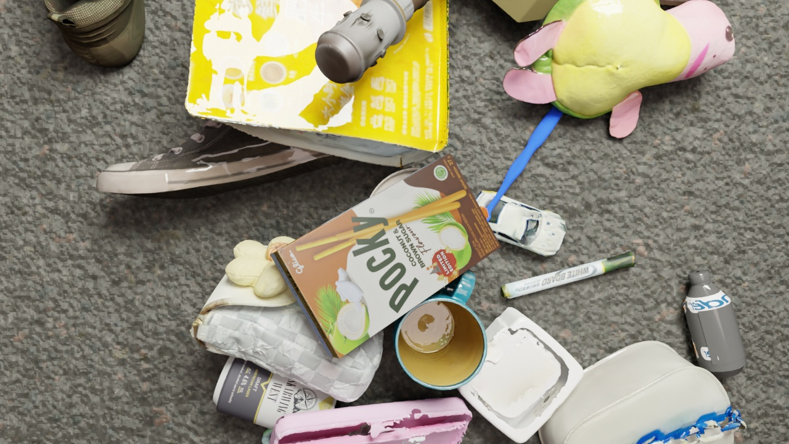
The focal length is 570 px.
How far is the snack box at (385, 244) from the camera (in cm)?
50.5
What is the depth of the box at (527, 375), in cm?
57.6
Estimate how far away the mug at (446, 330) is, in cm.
55.6
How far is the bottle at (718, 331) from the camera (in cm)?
59.8
